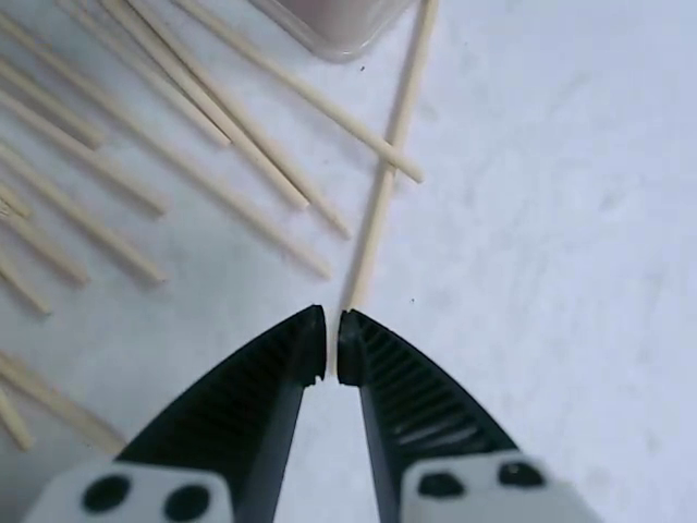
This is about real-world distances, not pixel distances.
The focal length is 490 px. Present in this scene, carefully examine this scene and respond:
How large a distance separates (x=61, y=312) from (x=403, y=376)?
0.433ft

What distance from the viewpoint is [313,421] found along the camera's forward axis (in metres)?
0.18

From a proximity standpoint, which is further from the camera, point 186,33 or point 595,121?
point 595,121

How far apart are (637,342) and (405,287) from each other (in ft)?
0.34

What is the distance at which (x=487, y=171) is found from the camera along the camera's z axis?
213mm

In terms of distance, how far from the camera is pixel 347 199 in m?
0.20

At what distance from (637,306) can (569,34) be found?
13.1 cm

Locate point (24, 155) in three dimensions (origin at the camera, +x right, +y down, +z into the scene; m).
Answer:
(-0.123, -0.039, 0.181)

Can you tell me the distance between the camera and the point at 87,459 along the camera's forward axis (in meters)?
0.17

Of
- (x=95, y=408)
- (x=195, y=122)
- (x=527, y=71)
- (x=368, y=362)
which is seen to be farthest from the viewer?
(x=527, y=71)

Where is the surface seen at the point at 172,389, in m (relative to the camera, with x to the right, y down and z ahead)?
(-0.065, 0.045, 0.175)

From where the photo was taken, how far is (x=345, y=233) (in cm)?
19.5

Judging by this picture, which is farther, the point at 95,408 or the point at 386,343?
the point at 95,408

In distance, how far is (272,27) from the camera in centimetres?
20.8

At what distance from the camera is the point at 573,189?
0.717 ft

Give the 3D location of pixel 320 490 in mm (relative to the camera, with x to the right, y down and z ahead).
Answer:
(-13, 82, 177)

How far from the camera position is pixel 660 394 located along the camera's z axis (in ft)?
0.68

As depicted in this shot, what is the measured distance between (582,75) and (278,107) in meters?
0.14

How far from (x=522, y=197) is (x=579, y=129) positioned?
0.05m

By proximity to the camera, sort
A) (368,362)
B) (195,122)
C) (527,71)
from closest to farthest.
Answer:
1. (368,362)
2. (195,122)
3. (527,71)

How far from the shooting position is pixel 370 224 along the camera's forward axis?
19.8cm

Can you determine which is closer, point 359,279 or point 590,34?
point 359,279

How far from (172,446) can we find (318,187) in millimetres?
129
